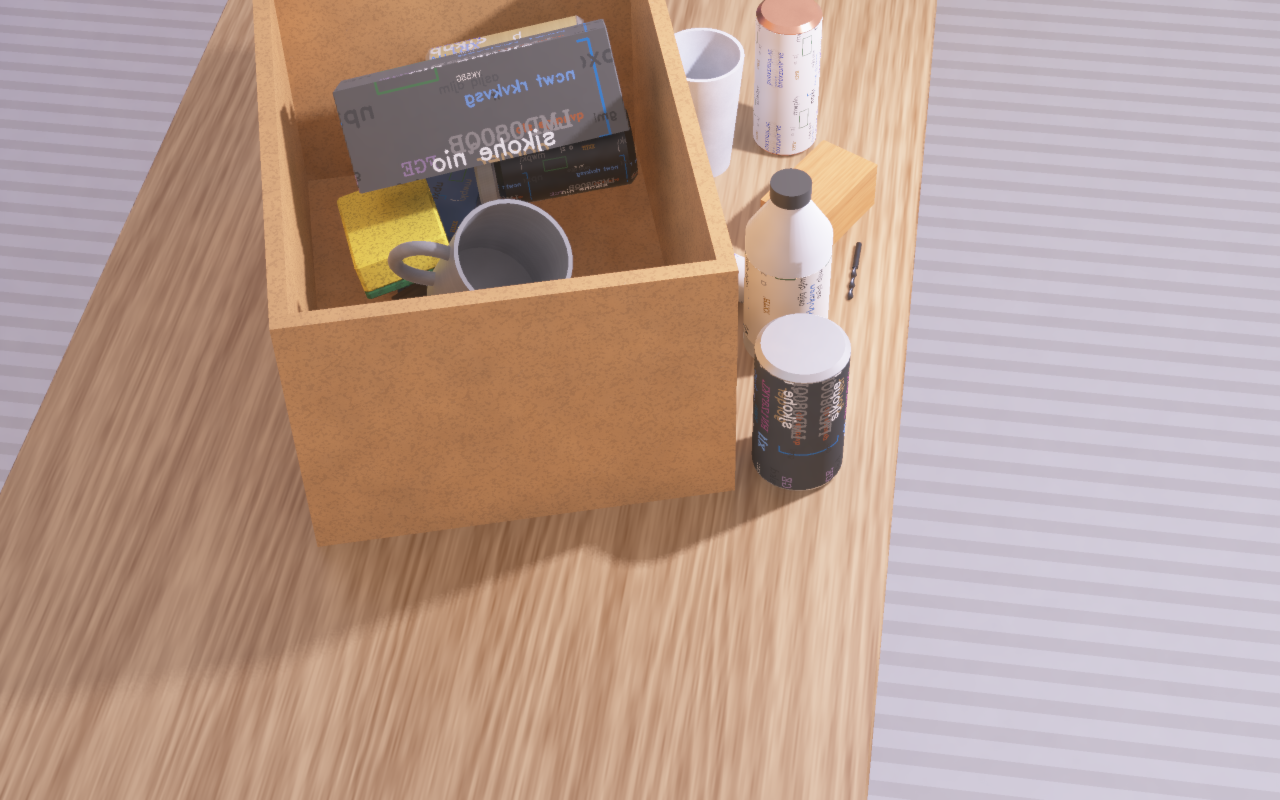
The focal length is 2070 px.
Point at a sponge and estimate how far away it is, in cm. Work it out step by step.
Position in the image: (388, 228)
Opposite edges: (350, 249), (440, 219)
Size in the image = sqrt((440 - 350)^2 + (249 - 219)^2) = 95 px
True size: about 6.9 cm
Distance = focal length * true size / size in the image = 2070 * 6.9 / 95 = 150.3 cm
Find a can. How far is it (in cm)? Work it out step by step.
Position in the image: (786, 75)
Opposite edges: (754, 75), (818, 79)
Size in the image = sqrt((818 - 754)^2 + (79 - 75)^2) = 64 px
True size: about 5.3 cm
Distance = focal length * true size / size in the image = 2070 * 5.3 / 64 = 171.4 cm
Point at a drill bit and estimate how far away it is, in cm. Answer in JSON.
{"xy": [855, 268], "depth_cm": 163.5}
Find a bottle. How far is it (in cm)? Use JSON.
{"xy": [786, 256], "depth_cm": 148.6}
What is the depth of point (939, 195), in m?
2.85
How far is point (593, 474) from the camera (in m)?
1.45
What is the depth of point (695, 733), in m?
1.35
